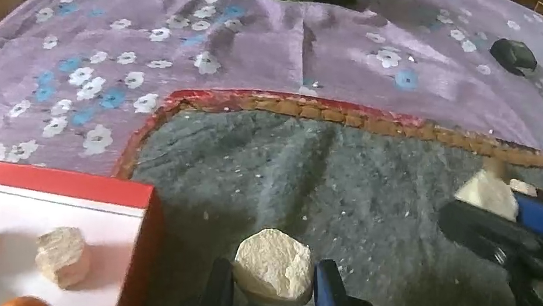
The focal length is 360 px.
Question: width check, the pale fruit chunk at (271, 264) vs 0.05 metres: is it wider
(Y/N)
Answer: N

Question: I need the actual distance from the pale fruit chunk at (271, 264) to the purple flowered cloth at (70, 74), not the on-screen one. (Unit: meters)
Answer: Around 0.265 metres.

Question: In terms of distance to the camera, which is greater: the purple flowered cloth at (70, 74) or the pale fruit chunk at (271, 264)?
Answer: I'd go with the purple flowered cloth.

